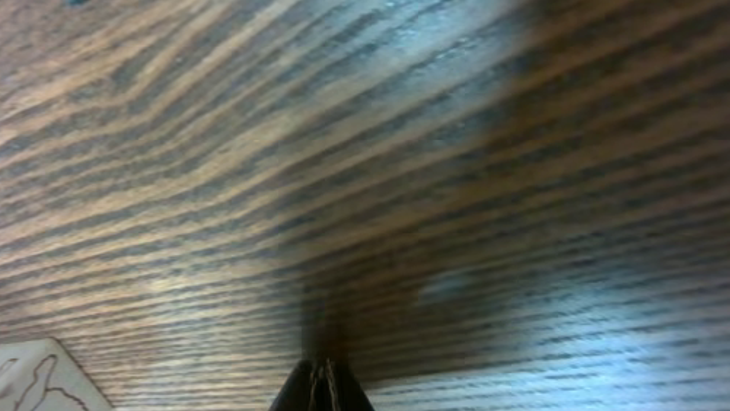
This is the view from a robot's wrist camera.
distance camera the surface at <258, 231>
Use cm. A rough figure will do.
8

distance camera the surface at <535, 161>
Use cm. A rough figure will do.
6

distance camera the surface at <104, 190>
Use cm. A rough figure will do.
9

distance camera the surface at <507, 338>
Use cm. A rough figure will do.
8

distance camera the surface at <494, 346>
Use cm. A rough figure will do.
8

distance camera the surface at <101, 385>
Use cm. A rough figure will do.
13

